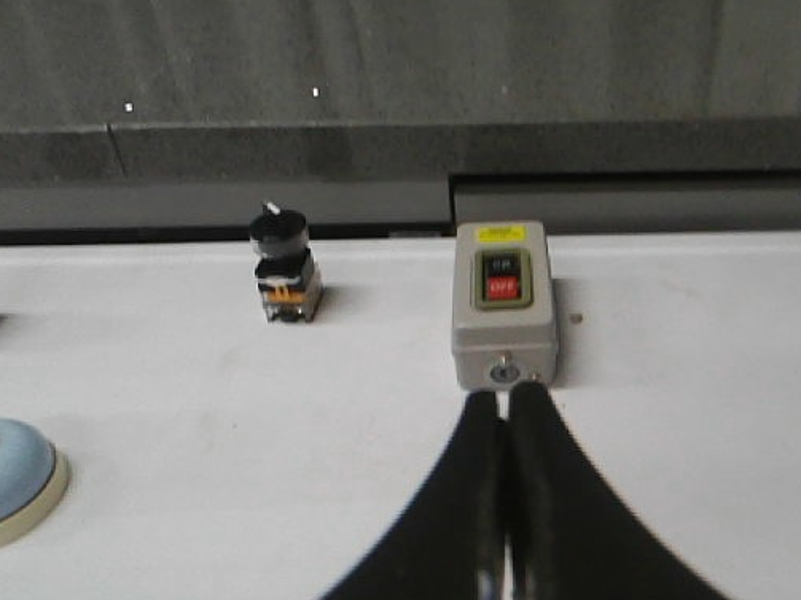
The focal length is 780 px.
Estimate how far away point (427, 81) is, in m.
0.577
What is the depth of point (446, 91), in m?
0.560
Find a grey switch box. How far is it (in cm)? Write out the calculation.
Pixel: (502, 292)
Edge pixels: (453, 305), (553, 305)
Size in the image = 553 − 453 = 100 px
Physical size ≈ 5.6 cm
Depth = focal length × physical size ÷ size in the image = 780 × 5.6 ÷ 100 = 43.7 cm
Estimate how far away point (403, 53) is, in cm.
62.3
